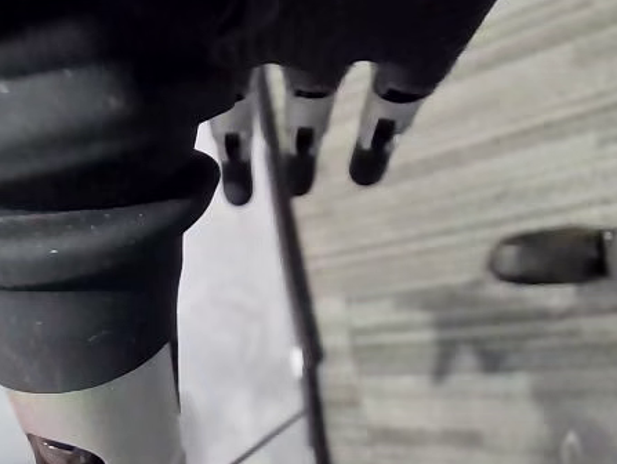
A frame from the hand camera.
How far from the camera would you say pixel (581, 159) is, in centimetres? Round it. 52
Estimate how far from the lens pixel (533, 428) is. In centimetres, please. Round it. 54
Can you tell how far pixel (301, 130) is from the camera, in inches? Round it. 6
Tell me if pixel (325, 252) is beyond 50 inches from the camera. no
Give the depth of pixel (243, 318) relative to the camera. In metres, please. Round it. 0.51
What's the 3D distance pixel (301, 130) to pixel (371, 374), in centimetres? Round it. 54
